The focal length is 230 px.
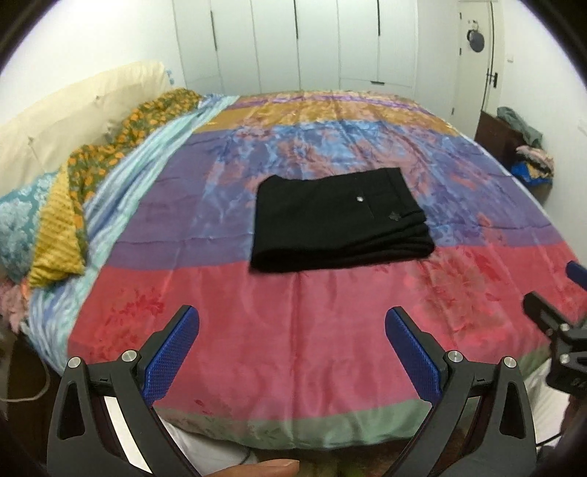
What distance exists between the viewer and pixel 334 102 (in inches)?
39.41

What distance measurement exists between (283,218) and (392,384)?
32.3 cm

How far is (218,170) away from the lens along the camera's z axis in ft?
1.863

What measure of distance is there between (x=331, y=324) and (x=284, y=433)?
0.495 ft

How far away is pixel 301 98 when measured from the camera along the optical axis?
111.4cm

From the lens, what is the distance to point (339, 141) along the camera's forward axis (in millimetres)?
646

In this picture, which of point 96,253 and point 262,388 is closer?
point 262,388

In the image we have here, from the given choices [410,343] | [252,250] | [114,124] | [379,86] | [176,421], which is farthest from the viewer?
[379,86]

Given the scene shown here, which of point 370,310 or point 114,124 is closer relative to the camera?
point 370,310

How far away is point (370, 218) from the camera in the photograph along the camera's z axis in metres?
0.393

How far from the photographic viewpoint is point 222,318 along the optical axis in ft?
0.963

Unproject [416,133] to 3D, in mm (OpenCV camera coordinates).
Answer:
(479, -423, 697)

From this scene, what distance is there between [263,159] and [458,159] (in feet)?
2.053

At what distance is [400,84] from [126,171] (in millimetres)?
2529

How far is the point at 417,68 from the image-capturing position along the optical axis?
1.669 meters

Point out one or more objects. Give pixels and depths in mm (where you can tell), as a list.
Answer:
- rumpled floral cover (91, 161)
- striped satin bedspread (256, 312): 298 mm

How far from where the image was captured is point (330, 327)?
0.275 meters

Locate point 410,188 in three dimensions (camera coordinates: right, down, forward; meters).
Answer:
(0.278, -0.130, 0.466)
